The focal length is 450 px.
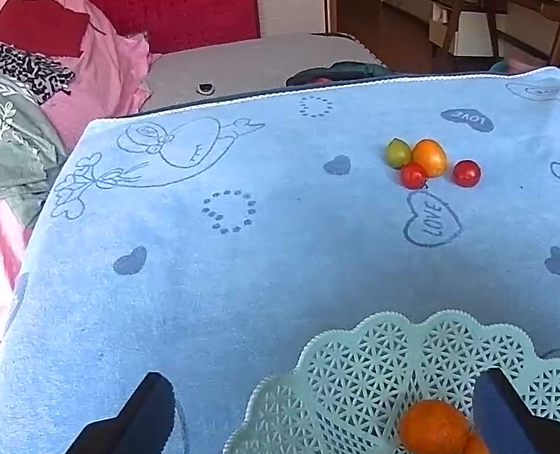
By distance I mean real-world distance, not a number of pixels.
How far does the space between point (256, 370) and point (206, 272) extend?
0.11 m

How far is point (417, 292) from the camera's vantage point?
334mm

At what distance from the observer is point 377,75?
1.05m

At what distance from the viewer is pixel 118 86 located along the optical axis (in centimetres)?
160.4

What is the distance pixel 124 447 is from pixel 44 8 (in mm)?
2080

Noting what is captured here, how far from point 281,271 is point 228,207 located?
0.10 meters

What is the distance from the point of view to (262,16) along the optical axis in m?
3.20

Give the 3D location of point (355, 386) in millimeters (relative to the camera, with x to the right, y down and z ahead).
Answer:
(43, 93, 247)

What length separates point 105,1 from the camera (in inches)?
107.65

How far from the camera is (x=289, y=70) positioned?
180.5 cm

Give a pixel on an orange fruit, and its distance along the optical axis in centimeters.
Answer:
[430, 157], 44.0 centimeters

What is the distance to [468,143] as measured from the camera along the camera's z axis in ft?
1.64

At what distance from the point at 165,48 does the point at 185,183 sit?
9.459 feet

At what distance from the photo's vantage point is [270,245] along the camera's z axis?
386 millimetres

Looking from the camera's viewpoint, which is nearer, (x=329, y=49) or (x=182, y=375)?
(x=182, y=375)

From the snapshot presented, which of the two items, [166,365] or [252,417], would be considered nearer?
[252,417]

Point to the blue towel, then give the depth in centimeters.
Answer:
(220, 285), 35.4 centimeters

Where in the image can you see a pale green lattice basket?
[328, 416]

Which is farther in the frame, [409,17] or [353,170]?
[409,17]

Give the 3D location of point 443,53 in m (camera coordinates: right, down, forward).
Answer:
(1.129, -1.256, 2.870)
